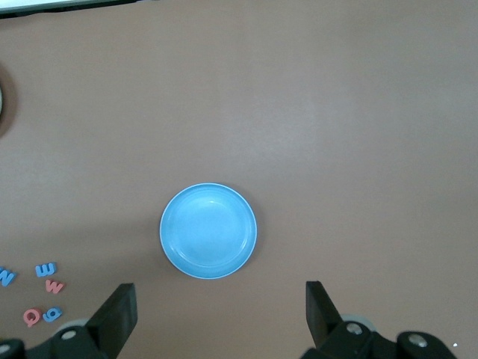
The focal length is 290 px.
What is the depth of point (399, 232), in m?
0.619
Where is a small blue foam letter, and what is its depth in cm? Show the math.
Location: (45, 269)
Edges: (36, 272), (55, 267)
Size in the image = sqrt((55 - 36)^2 + (272 - 267)^2) = 20 px
Actual size ≈ 4.3 cm
Depth = focal length * actual size / size in the image = 290 * 4.3 / 20 = 62.4 cm
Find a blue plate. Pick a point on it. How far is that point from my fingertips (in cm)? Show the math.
Where the fingertips would meet: pixel (221, 286), depth ≈ 16.4 cm
Blue plate: pixel (208, 227), depth ≈ 60.6 cm
Forward = object depth - fingertip depth = 60.6 - 16.4 = 44.2 cm
Right of the fingertips ≈ -5.8 cm
Down from the fingertips ≈ 3.9 cm
Total distance = sqrt(forward^2 + right^2 + down^2) = sqrt(44.2^2 + (-5.8)^2 + 3.9^2) = 44.7 cm
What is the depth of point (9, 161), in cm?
60.0
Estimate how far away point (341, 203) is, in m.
0.615
